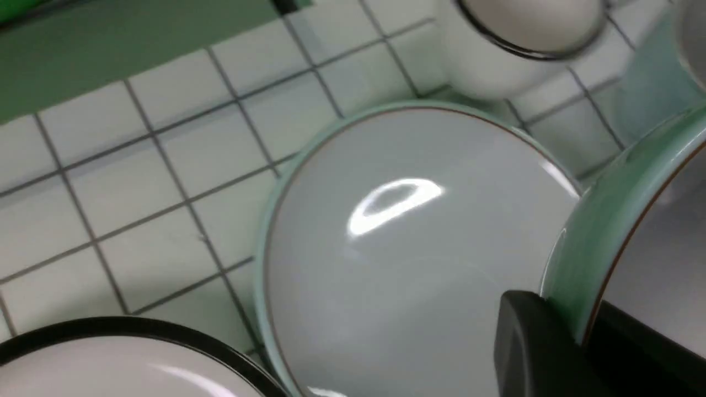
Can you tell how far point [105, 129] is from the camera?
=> 25.2 cm.
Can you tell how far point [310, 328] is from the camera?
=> 23.1 cm.
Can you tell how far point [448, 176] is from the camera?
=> 26.5 cm.
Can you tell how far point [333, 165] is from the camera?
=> 25.5 cm.
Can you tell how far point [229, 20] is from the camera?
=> 27.3 cm.
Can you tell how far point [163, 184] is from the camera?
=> 24.9 cm.
